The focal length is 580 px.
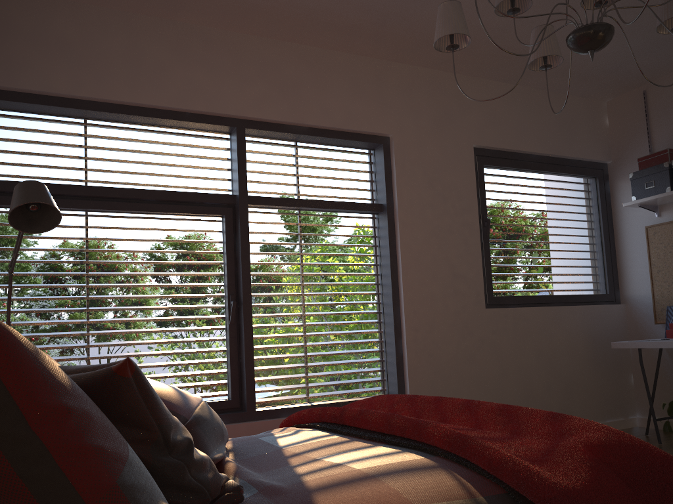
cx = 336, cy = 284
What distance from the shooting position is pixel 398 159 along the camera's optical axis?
13.9 feet

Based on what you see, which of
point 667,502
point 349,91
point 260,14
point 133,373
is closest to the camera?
point 133,373

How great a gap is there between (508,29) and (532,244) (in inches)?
67.5

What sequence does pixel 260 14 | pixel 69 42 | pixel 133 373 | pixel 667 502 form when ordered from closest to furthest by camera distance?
1. pixel 133 373
2. pixel 667 502
3. pixel 69 42
4. pixel 260 14

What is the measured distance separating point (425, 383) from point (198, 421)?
2577 millimetres

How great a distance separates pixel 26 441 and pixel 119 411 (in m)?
0.33

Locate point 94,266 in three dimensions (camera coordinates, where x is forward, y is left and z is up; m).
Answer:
(3.42, 1.42, 0.10)

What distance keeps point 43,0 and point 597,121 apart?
4.44 m

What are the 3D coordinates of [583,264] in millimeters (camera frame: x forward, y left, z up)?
(5061, -2146, 173)

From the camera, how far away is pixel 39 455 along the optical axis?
2.63ft

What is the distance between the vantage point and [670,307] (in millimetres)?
4712

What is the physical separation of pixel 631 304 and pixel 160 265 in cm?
397

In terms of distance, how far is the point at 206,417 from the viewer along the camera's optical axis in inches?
74.4

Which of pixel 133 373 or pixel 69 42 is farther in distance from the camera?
pixel 69 42

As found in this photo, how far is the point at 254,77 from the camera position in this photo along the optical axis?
3806mm

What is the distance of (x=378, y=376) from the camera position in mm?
4175

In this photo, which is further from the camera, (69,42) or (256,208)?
(256,208)

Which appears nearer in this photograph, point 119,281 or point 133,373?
point 133,373

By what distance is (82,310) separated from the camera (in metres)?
3.37

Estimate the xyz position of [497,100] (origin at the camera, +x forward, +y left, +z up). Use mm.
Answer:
(4722, -1309, 1489)

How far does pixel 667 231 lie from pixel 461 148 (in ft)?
6.06

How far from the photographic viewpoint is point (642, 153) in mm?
4985

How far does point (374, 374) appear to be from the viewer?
4164 millimetres
